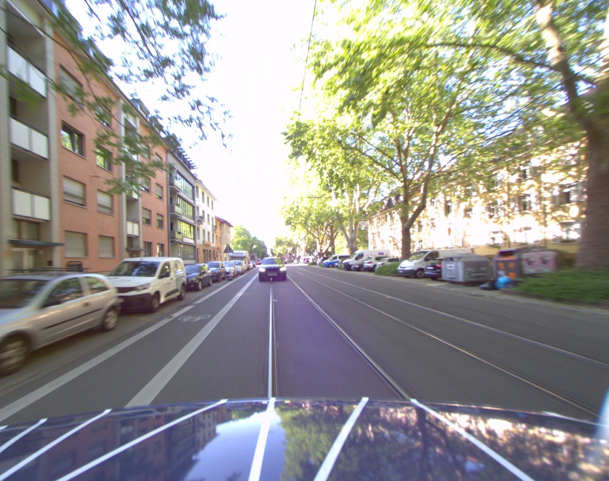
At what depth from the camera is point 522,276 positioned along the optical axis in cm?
1222

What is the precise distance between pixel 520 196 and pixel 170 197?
3458 cm

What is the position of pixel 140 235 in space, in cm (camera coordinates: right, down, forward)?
(-1314, -37, 2044)

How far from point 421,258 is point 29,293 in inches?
776

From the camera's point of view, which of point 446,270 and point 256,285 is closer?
point 446,270

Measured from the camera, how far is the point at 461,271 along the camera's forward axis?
14132mm

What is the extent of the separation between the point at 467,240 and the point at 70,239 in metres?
37.5

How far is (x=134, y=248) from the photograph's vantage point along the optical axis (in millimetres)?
20244

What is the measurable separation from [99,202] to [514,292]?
21.8 meters

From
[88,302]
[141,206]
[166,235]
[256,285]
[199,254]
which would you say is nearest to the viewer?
[88,302]

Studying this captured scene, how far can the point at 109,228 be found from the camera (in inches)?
659

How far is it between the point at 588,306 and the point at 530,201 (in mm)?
22447

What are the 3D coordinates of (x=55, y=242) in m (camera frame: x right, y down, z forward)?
(-12.04, 0.10, 11.88)

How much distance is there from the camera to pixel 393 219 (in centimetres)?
5282

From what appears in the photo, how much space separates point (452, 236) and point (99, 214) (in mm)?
37301

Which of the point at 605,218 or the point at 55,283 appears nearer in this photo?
the point at 55,283

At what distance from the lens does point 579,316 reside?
27.0ft

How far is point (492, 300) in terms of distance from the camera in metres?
11.3

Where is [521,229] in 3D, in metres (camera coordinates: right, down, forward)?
(19.30, -0.81, 27.57)

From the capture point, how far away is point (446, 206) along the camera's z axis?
38021 mm

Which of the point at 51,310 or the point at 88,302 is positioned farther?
the point at 88,302

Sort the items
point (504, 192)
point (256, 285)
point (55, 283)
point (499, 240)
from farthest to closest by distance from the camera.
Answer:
point (499, 240)
point (504, 192)
point (256, 285)
point (55, 283)
